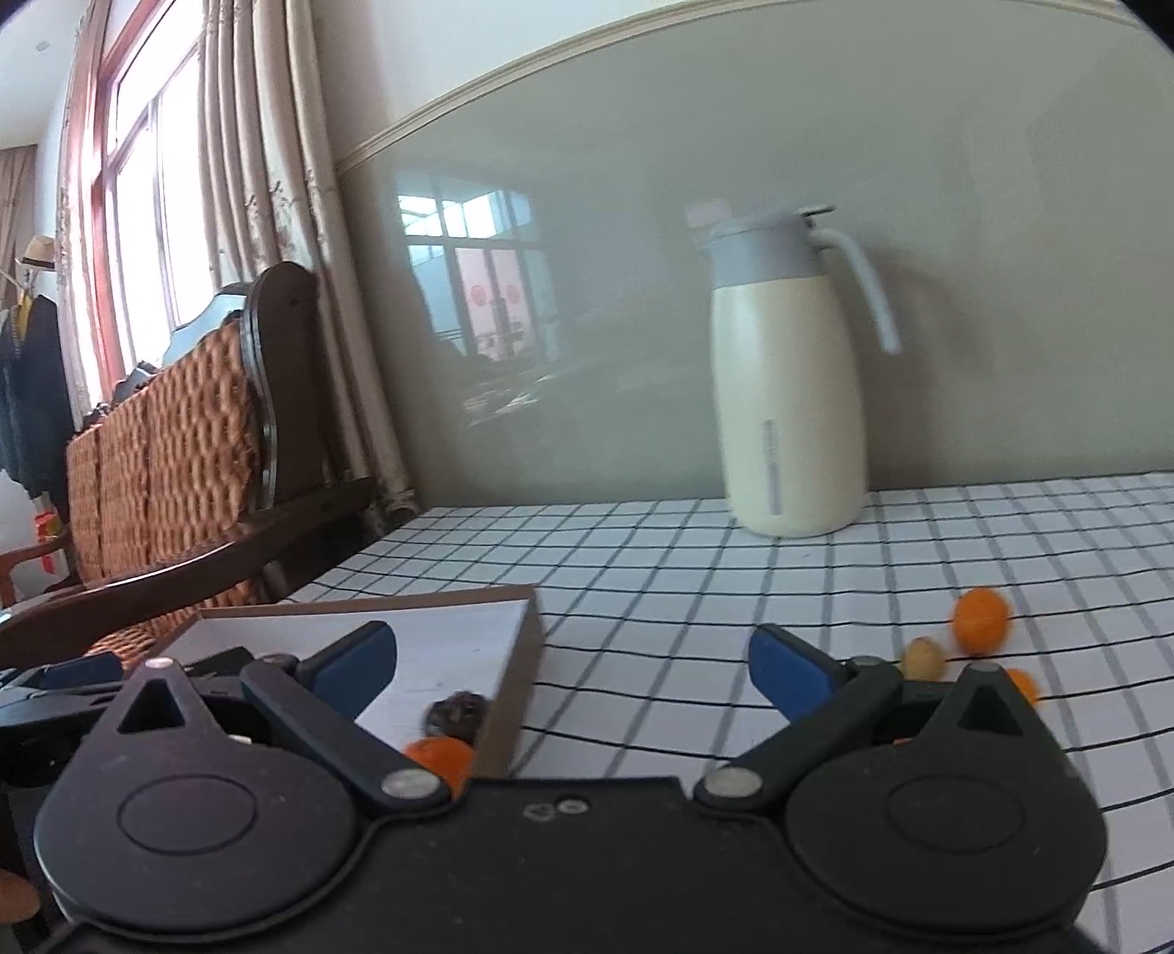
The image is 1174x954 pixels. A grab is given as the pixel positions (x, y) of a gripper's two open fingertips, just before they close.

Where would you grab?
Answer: [[931, 631], [1022, 644]]

